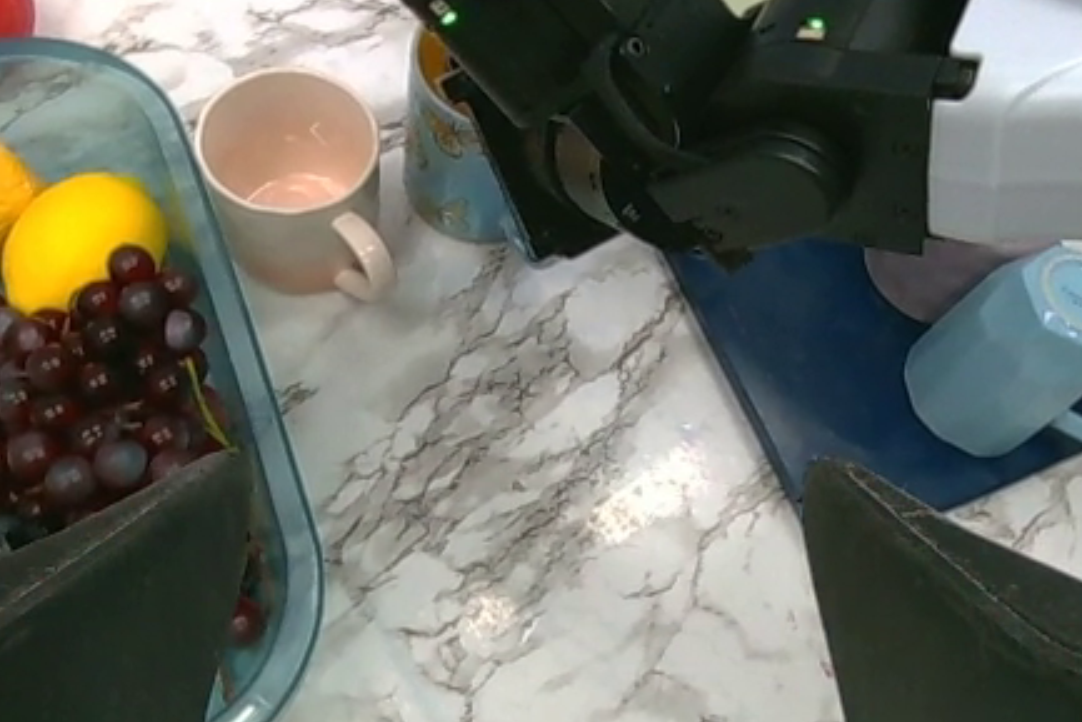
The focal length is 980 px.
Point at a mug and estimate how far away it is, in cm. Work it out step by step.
Location: (286, 141)
Endpoints: (278, 71), (305, 292)
Size in the image = sqrt((305 - 278)^2 + (292 - 71)^2) = 223 px
Physical size: about 11.4 cm
Distance from the camera = focal length * physical size / size in the image = 980 * 11.4 / 223 = 50.1 cm
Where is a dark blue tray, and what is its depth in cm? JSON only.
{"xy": [805, 341], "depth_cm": 57.7}
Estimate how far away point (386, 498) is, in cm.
49.9
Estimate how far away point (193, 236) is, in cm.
45.1
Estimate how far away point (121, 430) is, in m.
0.407
